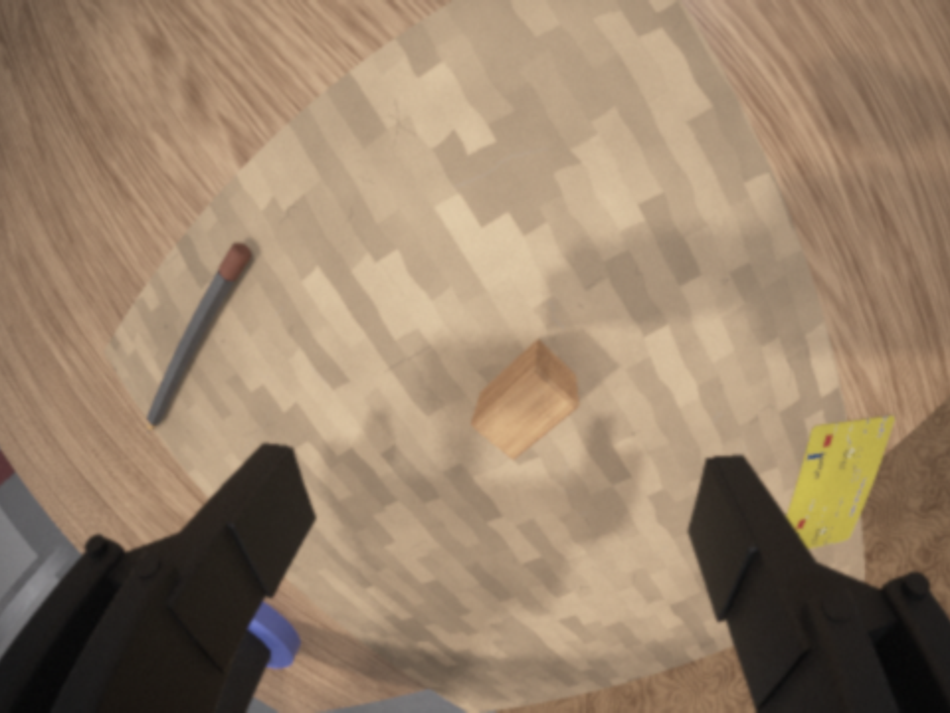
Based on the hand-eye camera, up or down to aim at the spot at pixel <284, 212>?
up
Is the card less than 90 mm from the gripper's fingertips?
no
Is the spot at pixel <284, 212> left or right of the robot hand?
left
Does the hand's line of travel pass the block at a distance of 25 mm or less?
yes
